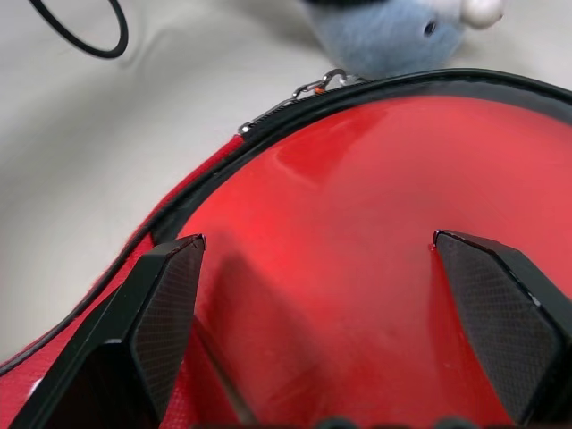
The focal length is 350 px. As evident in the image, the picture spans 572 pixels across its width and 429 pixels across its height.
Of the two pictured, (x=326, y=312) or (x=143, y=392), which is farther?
(x=326, y=312)

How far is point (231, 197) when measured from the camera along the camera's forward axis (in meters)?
0.130

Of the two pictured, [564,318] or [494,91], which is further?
[494,91]

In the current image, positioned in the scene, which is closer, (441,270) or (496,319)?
(496,319)

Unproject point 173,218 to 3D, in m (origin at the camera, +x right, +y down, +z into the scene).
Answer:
(-0.037, 0.001, 0.123)

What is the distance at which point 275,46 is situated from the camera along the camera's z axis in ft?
0.693

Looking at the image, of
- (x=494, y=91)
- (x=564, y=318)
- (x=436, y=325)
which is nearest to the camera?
(x=564, y=318)

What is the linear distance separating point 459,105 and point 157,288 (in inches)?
5.24

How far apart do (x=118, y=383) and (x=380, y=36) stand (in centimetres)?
16.0

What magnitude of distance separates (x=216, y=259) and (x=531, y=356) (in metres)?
0.085

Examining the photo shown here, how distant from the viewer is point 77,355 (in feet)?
0.188

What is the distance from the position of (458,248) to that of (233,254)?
67 millimetres

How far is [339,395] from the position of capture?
9.2 centimetres

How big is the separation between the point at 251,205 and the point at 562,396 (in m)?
0.096

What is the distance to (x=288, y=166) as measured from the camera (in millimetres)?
135

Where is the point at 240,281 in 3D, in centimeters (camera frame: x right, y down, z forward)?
(-1.2, 2.1, 11.1)

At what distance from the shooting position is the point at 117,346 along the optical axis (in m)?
0.059

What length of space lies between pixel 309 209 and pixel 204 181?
42 millimetres

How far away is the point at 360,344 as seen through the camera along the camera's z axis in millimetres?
96

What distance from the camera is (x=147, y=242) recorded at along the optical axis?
0.122 metres

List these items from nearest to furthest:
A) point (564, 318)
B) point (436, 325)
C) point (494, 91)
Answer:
point (564, 318), point (436, 325), point (494, 91)

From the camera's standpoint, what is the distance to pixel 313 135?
0.458ft

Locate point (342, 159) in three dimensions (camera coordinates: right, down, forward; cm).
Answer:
(2.4, -2.1, 13.5)
